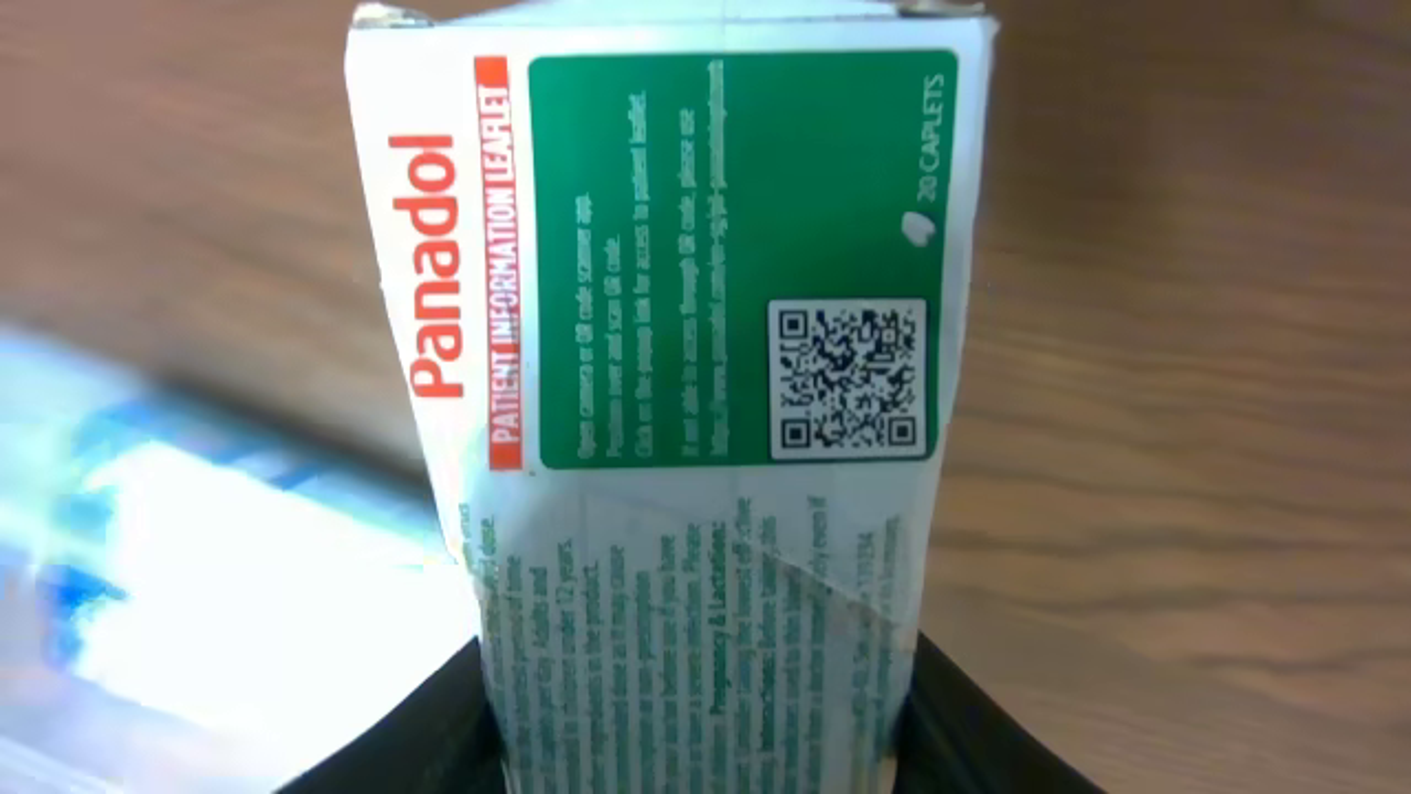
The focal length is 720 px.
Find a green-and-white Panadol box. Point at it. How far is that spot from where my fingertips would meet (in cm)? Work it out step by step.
Where the fingertips would meet: at (697, 656), depth ≈ 9.5 cm
Green-and-white Panadol box: at (673, 173), depth ≈ 6.0 cm
Forward = object depth - fingertip depth = 6.0 - 9.5 = -3.5 cm
Right of the fingertips ≈ -0.2 cm
Down from the fingertips ≈ -5.3 cm
Distance = √(forward² + right² + down²) = √((-3.5)² + (-0.2)² + (-5.3)²) = 6.4 cm
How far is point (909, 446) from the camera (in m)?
0.064
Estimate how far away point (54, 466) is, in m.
0.298
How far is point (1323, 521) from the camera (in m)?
0.222
